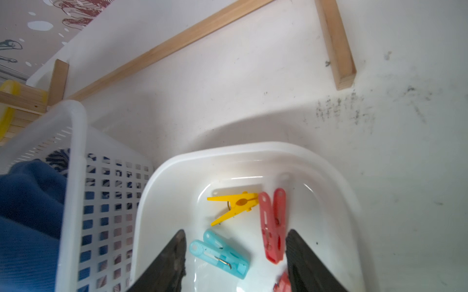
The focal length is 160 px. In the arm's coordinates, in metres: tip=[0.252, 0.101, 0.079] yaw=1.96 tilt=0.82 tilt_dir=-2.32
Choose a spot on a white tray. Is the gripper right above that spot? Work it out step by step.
White tray: pixel (165, 181)
Where the gripper would land: (263, 220)
Error right in the picture: about -0.074 m
Error up in the picture: about 0.030 m
Picture right, in the arm's axes = (cos(yaw), sin(yaw)) = (cos(1.96), sin(1.96)) = (-0.379, 0.925)
Picture up, in the arm's axes = (-sin(yaw), cos(yaw)) = (-0.925, -0.379)
Move = error right * picture right + error up * picture up = -0.074 * (-0.379, 0.925) + 0.030 * (-0.925, -0.379) = (0.000, -0.080) m
Goal = tip + move = (0.252, 0.101) + (0.000, -0.080) = (0.252, 0.021) m
Length of the move = sqrt(0.000^2 + (-0.080)^2) = 0.080 m
Lined up (within 0.02 m)? 0.080 >= 0.02, so no
